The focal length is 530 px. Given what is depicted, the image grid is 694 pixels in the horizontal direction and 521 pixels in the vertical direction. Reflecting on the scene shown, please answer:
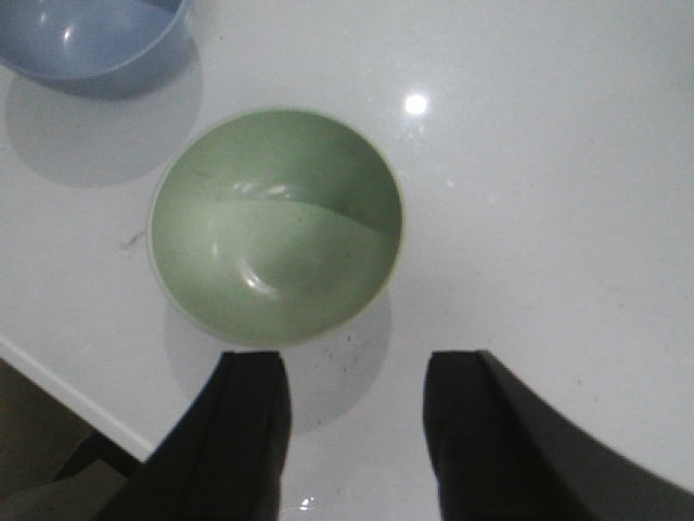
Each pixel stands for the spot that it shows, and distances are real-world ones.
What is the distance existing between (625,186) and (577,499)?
310 millimetres

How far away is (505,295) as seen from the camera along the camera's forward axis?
0.317m

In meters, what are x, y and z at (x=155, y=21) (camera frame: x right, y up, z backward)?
(-0.132, 0.159, -0.377)

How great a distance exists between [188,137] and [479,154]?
0.191 m

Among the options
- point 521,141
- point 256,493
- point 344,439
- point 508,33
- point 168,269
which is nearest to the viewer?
point 256,493

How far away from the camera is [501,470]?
0.080 metres

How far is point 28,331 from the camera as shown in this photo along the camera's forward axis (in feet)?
1.060

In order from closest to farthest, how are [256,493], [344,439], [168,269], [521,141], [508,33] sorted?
[256,493] → [168,269] → [344,439] → [521,141] → [508,33]

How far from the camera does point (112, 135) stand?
357 mm

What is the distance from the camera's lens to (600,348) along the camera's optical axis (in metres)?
0.307

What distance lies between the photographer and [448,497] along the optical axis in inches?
3.61

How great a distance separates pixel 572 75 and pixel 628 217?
4.04 inches

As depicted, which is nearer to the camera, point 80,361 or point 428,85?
point 80,361

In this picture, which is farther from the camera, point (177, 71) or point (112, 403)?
point (177, 71)

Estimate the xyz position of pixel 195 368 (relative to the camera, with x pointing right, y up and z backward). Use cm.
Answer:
(-8.6, -7.0, -31.3)

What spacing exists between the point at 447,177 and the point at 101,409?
249 millimetres

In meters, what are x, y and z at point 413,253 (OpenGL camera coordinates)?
(0.043, -0.003, -0.326)

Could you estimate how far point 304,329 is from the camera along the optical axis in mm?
284

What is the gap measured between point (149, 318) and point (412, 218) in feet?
0.562

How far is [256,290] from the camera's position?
0.324m

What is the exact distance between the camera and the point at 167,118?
35.8cm

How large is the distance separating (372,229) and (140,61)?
16.5cm

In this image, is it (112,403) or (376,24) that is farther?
(376,24)
